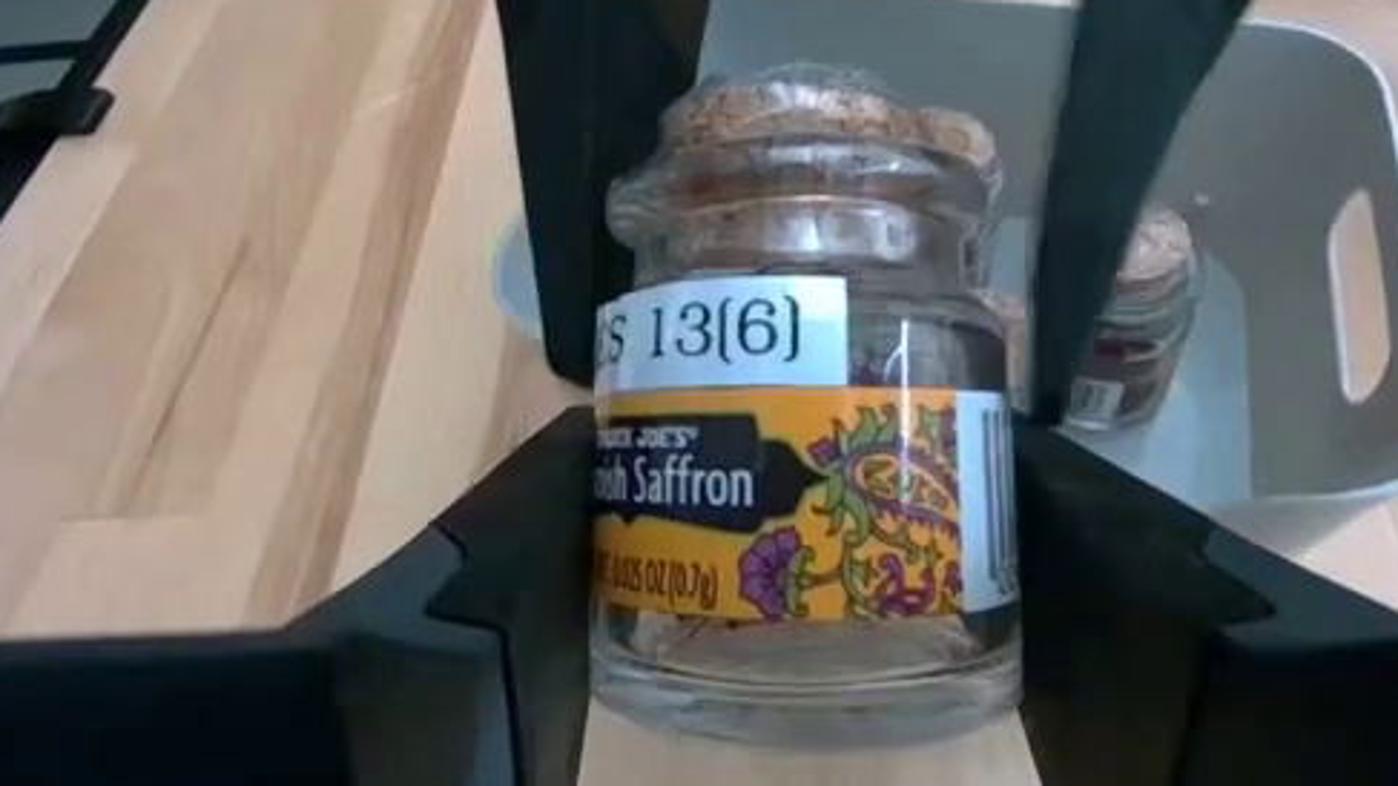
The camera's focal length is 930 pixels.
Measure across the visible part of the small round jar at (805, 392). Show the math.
Real span ~ 5.9 cm
Edge pixels: (805, 67), (805, 744)
Apparent span = 744 - 67 = 677 px
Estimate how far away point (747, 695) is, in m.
0.074
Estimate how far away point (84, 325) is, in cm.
33.0
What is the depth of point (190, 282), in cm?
33.8
